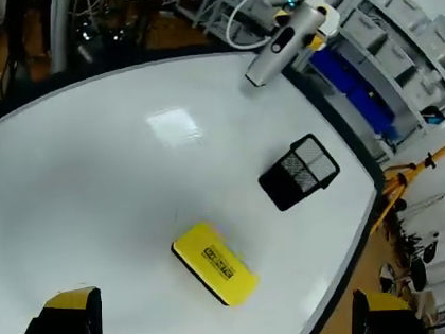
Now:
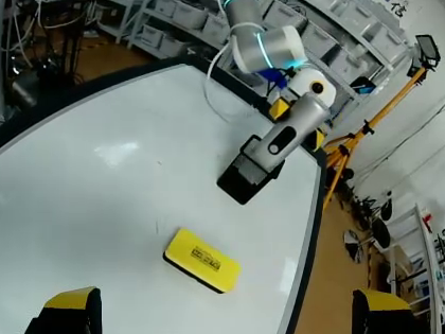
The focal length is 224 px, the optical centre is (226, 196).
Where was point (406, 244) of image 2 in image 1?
[439, 292]
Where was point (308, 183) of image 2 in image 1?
[361, 201]
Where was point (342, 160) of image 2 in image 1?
[398, 189]
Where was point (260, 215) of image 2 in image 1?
[298, 226]
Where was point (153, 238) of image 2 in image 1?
[168, 225]
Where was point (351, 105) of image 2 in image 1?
[418, 133]
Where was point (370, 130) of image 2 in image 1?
[432, 164]
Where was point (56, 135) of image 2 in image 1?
[98, 98]
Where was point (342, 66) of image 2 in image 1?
[416, 90]
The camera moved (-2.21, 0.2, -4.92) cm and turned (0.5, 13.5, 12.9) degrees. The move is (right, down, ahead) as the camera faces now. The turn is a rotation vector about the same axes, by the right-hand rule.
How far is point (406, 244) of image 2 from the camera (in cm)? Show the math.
Same point in image 1: (439, 292)
Lens distortion: too large to triangulate
Depth ≈ 260.5 cm
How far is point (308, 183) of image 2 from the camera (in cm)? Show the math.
Same point in image 1: (361, 201)
Lens distortion: too large to triangulate
Depth ≈ 60.6 cm
